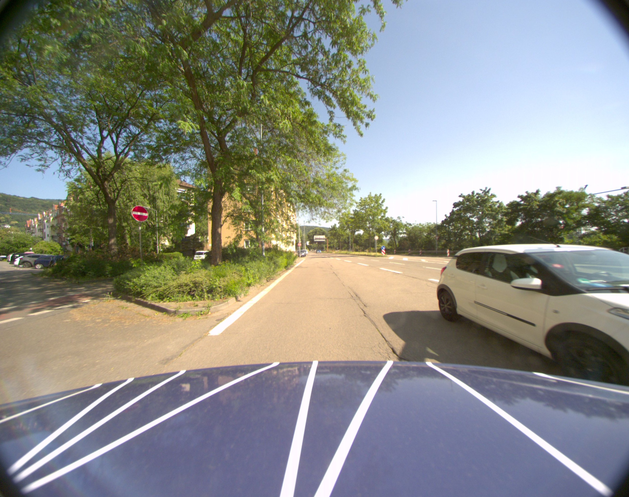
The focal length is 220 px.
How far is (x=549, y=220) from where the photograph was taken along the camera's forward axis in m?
24.2

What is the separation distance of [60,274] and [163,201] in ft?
74.6

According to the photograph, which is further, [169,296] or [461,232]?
[461,232]

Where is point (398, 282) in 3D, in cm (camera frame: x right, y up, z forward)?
(383, -145, 1027)

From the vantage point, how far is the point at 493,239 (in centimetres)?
3173

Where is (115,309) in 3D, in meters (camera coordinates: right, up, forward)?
(-5.78, -1.68, 6.39)

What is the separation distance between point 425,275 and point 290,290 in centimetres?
795

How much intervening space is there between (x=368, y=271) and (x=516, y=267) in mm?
12086

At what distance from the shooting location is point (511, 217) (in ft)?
89.3

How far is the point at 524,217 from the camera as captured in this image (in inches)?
1024

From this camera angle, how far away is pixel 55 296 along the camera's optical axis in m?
8.35

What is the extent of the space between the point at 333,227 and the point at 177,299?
6715 cm

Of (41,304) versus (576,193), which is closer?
(41,304)

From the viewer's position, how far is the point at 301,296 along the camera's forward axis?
783 centimetres

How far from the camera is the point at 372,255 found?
36742 millimetres

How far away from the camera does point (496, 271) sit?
138 inches

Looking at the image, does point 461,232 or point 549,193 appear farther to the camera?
point 461,232

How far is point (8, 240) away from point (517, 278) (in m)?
123

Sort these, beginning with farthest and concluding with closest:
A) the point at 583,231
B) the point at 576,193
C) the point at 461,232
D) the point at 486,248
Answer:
the point at 461,232
the point at 486,248
the point at 583,231
the point at 576,193

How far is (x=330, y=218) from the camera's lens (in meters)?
18.7

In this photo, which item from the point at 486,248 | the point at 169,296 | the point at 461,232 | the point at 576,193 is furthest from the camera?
the point at 461,232

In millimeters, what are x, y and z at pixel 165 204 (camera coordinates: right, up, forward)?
(-22177, 6857, 32666)

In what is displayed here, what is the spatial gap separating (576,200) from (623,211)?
4502mm
